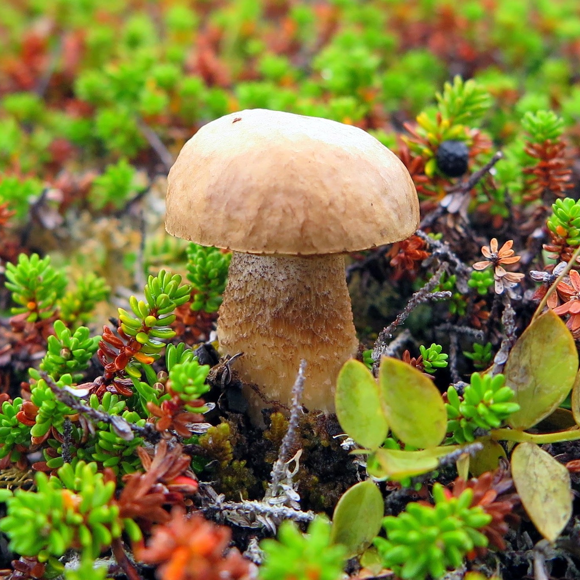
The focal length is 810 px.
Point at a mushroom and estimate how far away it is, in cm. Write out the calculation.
Position in the image: (288, 237)
Edge pixels: (280, 112), (288, 402)
Size in pixels = √((288 − 280)² + (402 − 112)²) = 290 px
Real size ≈ 6.2 cm
Depth = focal length × real size / size in pixels = 810 × 6.2 / 290 = 17.3 cm
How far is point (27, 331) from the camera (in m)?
0.21
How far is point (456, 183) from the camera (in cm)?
22.8
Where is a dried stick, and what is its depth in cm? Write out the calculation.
Position in the image: (290, 433)
Edge pixels: (271, 496), (305, 362)
Size in pixels = √((305 − 271)² + (496 − 362)²) = 138 px
Real size ≈ 2.9 cm
Depth = focal length × real size / size in pixels = 810 × 2.9 / 138 = 17.0 cm
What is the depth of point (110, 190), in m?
0.26
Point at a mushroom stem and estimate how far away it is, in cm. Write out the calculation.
Position in the image: (287, 325)
Edge pixels: (278, 256), (308, 407)
Size in pixels = √((308 − 278)² + (407 − 256)²) = 154 px
Real size ≈ 3.8 cm
Depth = focal length × real size / size in pixels = 810 × 3.8 / 154 = 20.0 cm
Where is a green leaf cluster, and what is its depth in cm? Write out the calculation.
Position in the image: (63, 514)
Edge pixels: (2, 530), (112, 499)
Size in pixels = √((112 − 2)² + (530 − 499)²) = 114 px
Real size ≈ 2.1 cm
Depth = focal length × real size / size in pixels = 810 × 2.1 / 114 = 14.9 cm
